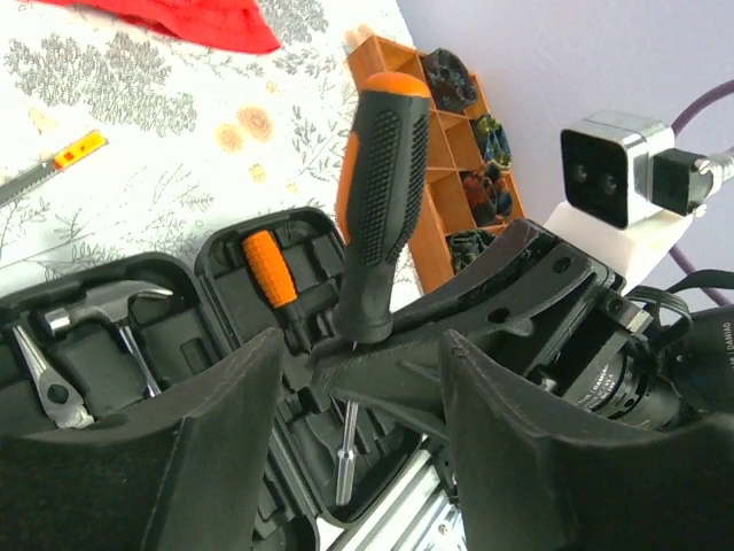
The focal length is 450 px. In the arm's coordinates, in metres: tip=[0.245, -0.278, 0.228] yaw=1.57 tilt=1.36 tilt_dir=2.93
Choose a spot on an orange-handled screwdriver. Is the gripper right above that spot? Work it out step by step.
Orange-handled screwdriver: at (264, 255)
Spot straight below the gripper: (132, 400)
Offset right in the picture ~ 0.069 m
Offset up in the picture ~ 0.118 m
Picture right, in the arm's axes = (cos(yaw), sin(yaw)) = (cos(1.57), sin(1.57)) = (0.001, 1.000)
Picture up, in the arm's axes = (-sin(yaw), cos(yaw)) = (-1.000, 0.001)
Move = offset right * picture right + offset up * picture up = 0.069 * (0.001, 1.000) + 0.118 * (-1.000, 0.001) = (-0.118, 0.069) m
New position = tip + move = (0.245, -0.278) + (-0.118, 0.069) = (0.127, -0.209) m
Length of the move = sqrt((-0.118)**2 + 0.069**2) = 0.137 m
Lined up (within 0.02 m)? 0.137 >= 0.02, so no
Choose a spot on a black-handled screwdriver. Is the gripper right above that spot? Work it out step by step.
Black-handled screwdriver: at (385, 157)
Spot straight below the gripper: (132, 400)
Offset right in the picture ~ -0.013 m (as if seen from straight overhead; perspective puts the point's pixel right of the landing spot)
Offset up in the picture ~ 0.051 m
Picture right, in the arm's axes = (cos(yaw), sin(yaw)) = (cos(1.57), sin(1.57)) = (0.001, 1.000)
Picture up, in the arm's axes = (-sin(yaw), cos(yaw)) = (-1.000, 0.001)
Move = offset right * picture right + offset up * picture up = -0.013 * (0.001, 1.000) + 0.051 * (-1.000, 0.001) = (-0.051, -0.013) m
New position = tip + move = (0.245, -0.278) + (-0.051, -0.013) = (0.194, -0.291) m
Length of the move = sqrt((-0.051)**2 + (-0.013)**2) = 0.053 m
Lined up (within 0.02 m)? 0.053 >= 0.02, so no
